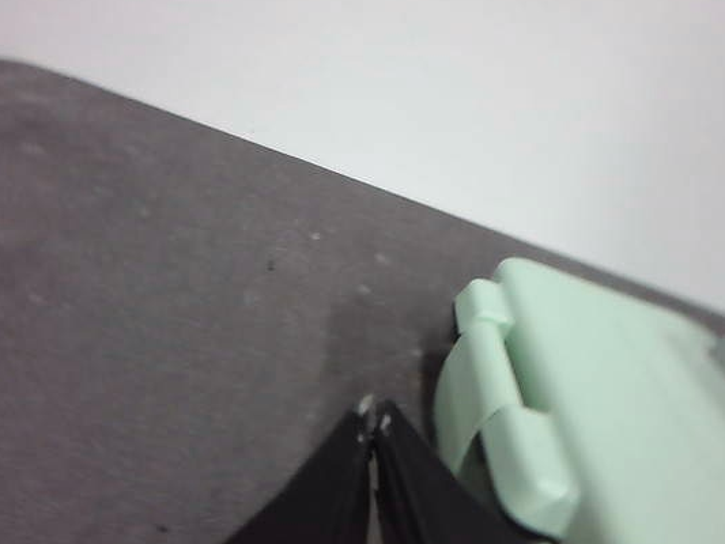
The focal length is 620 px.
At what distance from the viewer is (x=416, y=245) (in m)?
0.61

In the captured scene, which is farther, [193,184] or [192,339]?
[193,184]

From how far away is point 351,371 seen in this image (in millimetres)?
390

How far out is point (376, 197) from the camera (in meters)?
0.69

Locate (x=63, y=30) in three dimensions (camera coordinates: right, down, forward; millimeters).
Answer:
(-315, -254, 660)

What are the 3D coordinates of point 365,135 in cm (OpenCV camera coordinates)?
(0.3, -15.7, 70.7)

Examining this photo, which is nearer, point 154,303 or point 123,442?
point 123,442

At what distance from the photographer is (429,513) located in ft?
0.26

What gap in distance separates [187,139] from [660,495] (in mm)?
549

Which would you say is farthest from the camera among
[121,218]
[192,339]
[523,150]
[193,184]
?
[523,150]

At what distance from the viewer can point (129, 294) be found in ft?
1.25

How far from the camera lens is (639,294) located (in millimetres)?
723

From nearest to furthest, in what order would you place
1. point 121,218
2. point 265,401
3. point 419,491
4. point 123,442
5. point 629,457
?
point 419,491, point 629,457, point 123,442, point 265,401, point 121,218

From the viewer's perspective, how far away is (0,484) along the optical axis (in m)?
0.25

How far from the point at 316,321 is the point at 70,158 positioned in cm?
25.7

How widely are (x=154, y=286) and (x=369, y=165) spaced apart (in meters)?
0.38

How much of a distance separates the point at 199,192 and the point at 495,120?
34.8 cm

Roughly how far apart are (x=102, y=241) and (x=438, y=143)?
0.41 metres

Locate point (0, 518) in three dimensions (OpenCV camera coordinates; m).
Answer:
(-0.136, 0.093, 0.235)

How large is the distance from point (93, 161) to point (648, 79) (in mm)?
571

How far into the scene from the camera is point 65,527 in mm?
241

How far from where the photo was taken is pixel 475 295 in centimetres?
36.7

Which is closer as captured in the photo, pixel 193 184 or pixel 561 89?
pixel 193 184
